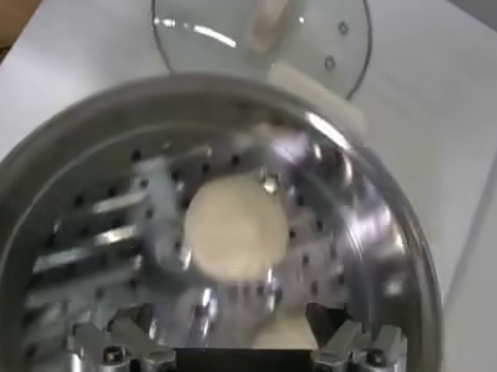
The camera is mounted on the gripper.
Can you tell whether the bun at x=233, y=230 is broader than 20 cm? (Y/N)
N
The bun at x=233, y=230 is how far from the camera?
I'd say 0.268 m.
